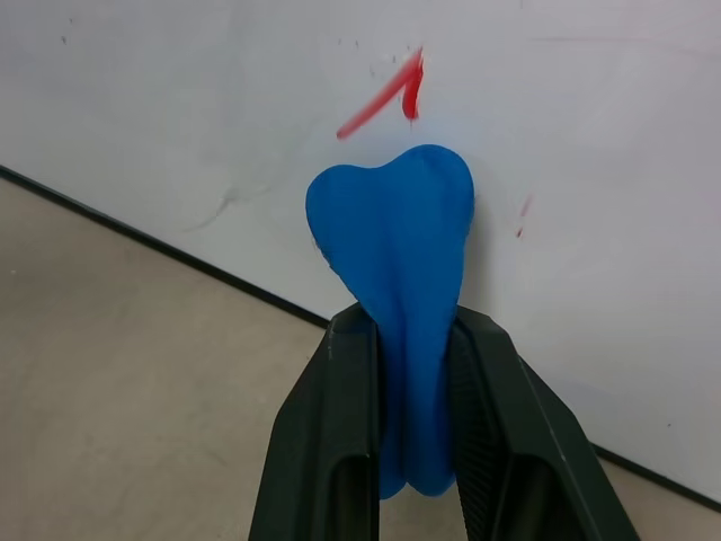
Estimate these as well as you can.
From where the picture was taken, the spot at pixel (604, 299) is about 12cm away.
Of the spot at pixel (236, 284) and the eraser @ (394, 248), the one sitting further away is the spot at pixel (236, 284).
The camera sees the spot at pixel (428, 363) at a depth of 8cm.
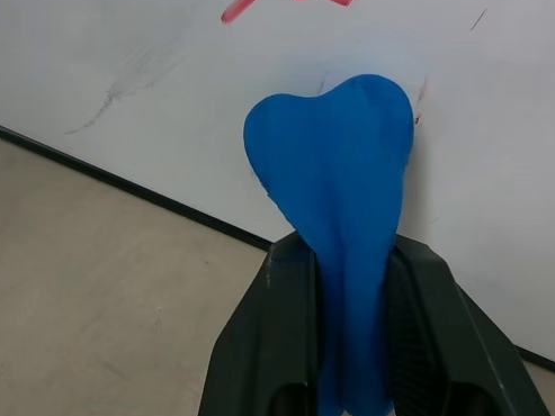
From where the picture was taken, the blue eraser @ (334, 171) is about 9cm away.
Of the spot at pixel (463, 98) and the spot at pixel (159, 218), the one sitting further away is the spot at pixel (159, 218).
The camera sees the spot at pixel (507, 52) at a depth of 9cm.
